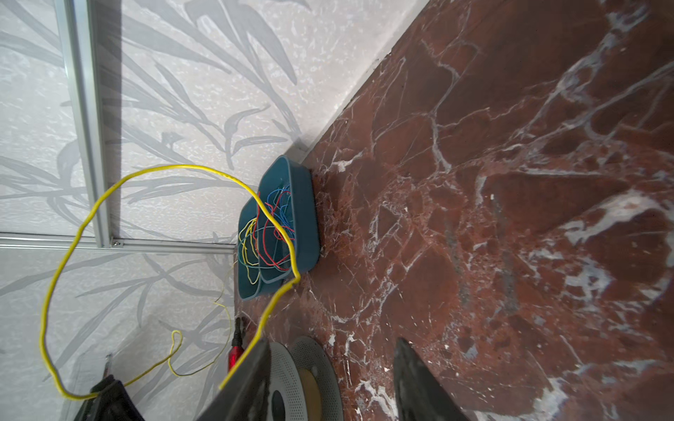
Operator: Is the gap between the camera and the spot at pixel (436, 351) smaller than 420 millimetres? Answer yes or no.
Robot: Yes
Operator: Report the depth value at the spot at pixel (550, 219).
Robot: 20.8 centimetres
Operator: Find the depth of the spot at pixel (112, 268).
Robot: 75.6 centimetres
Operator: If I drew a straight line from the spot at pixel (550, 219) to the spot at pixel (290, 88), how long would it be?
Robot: 43.3 centimetres
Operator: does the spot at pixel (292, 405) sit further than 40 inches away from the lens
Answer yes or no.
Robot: No
